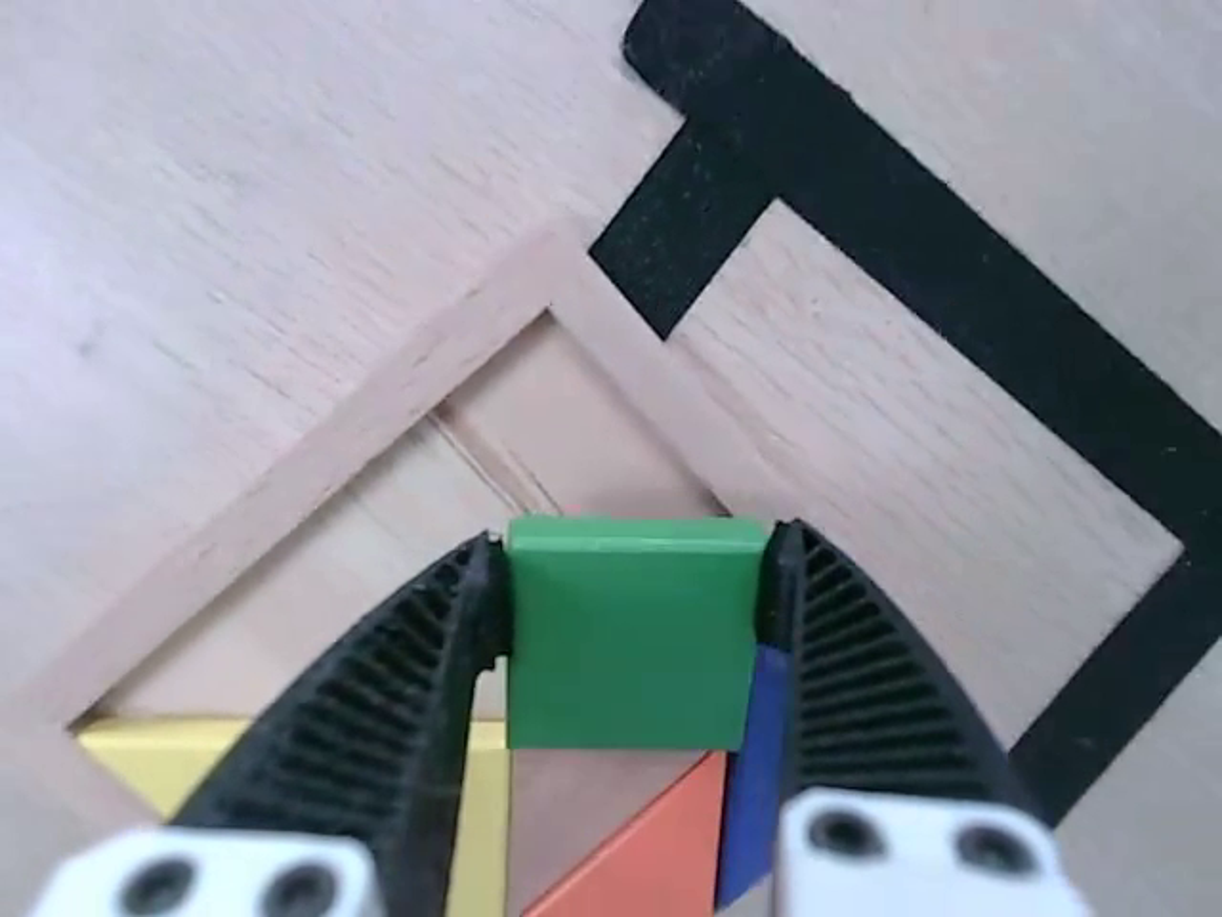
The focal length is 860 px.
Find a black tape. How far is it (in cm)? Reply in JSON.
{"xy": [753, 96], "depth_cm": 13.9}
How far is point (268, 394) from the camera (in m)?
0.14
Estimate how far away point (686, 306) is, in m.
0.14
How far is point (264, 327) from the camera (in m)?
0.14
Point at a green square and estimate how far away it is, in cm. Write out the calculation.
Location: (634, 612)
Edges: (516, 632), (753, 632)
Size in pixels = 753 − 516 = 237 px
Real size ≈ 3.6 cm
Distance from the camera = focal length × real size / size in pixels = 860 × 3.6 / 237 = 13.1 cm
